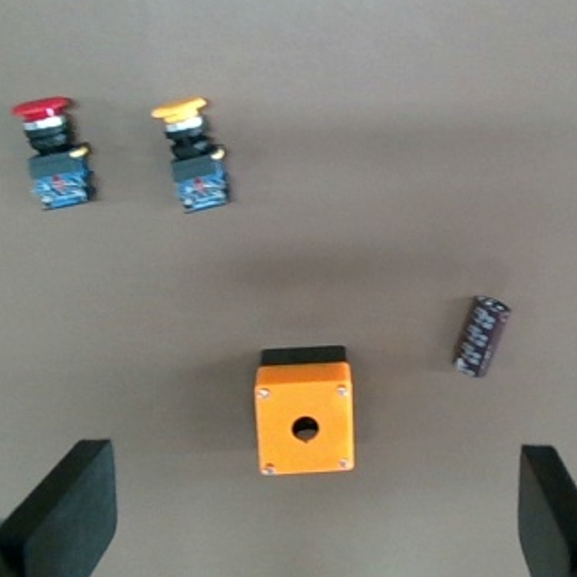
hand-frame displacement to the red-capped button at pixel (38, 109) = 21.9 cm left, 9.4 cm up, 33.4 cm forward
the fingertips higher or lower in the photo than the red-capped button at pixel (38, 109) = lower
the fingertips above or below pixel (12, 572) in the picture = above
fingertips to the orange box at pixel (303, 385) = 36.5 cm
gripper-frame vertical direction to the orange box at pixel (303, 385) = down
